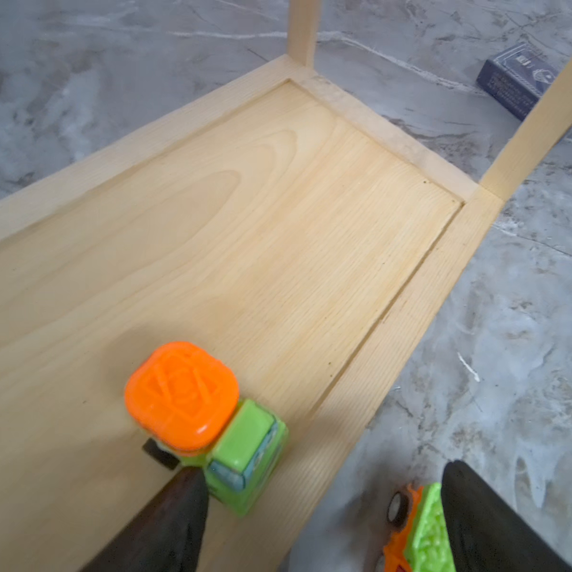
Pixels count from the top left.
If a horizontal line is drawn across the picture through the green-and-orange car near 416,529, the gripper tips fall above it.
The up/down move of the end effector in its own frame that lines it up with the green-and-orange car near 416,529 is 39 mm down.
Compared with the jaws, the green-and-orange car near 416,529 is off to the right.
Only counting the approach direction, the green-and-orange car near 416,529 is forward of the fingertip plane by 8 mm.
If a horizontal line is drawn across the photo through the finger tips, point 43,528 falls below it.
